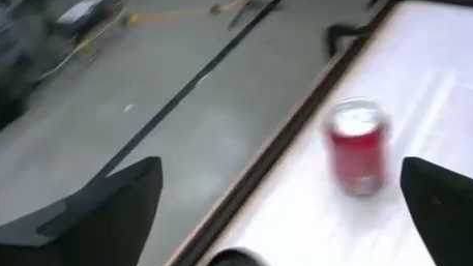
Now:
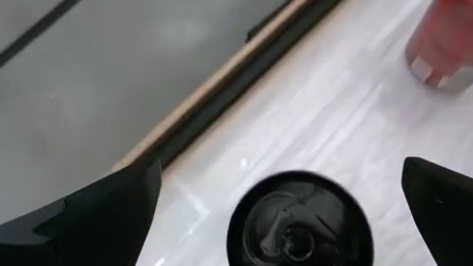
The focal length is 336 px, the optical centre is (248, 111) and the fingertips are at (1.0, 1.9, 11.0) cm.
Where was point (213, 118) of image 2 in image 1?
[211, 241]
